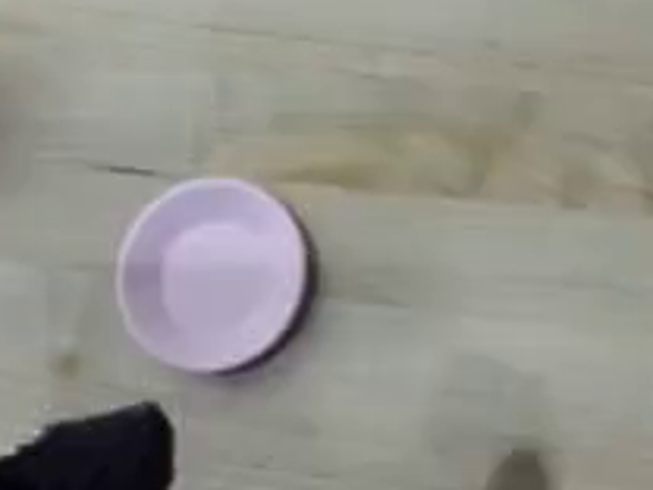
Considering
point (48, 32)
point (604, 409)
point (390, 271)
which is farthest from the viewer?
point (48, 32)

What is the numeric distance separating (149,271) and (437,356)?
124 mm

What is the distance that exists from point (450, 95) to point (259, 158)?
0.083 meters

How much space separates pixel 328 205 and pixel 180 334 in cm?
7.9

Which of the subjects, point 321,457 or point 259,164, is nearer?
point 321,457

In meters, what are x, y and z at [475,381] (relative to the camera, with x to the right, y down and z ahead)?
(0.058, 0.053, 0.439)

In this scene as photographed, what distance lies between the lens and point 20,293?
0.499 meters

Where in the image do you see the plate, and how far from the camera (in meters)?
[215,274], 0.472 meters

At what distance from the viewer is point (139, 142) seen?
0.501 m

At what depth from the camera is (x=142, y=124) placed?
0.502 m

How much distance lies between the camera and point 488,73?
18.38 inches

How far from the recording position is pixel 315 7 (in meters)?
0.494

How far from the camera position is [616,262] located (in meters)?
0.435

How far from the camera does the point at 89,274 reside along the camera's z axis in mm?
493

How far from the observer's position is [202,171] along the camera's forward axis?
0.490 metres

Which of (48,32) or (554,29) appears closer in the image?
(554,29)

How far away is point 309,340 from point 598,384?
11.6cm

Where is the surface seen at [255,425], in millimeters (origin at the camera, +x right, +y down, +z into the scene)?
(-28, 72, 458)
